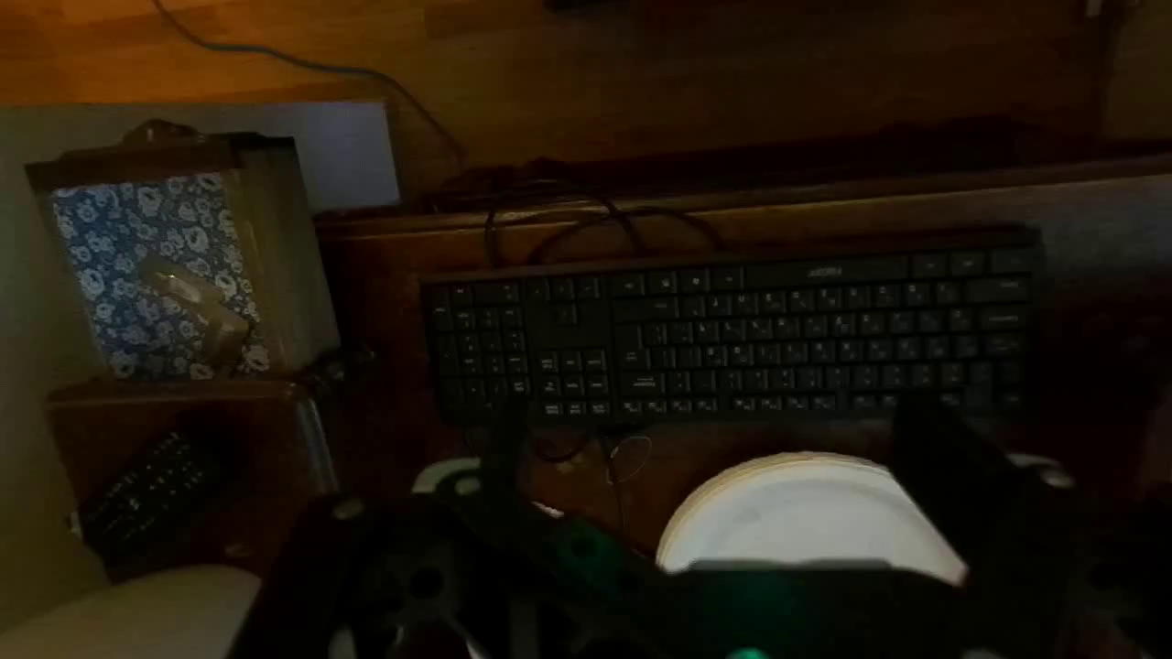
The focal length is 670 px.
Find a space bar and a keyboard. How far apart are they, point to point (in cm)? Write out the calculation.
Space bar: at (884, 268), depth ≈ 45.7 cm
Keyboard: at (799, 332), depth ≈ 47.9 cm
Gap in the image plane ≈ 6.7 cm
Depth gap = 47.9 - 45.7 = 2.2 cm
Total distance = √(gap in the image plane² + depth gap²) = √(6.7² + 2.2²) = 7.1 cm
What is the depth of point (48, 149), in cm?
55.8
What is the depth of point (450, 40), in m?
1.34
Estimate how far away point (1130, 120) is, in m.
1.11
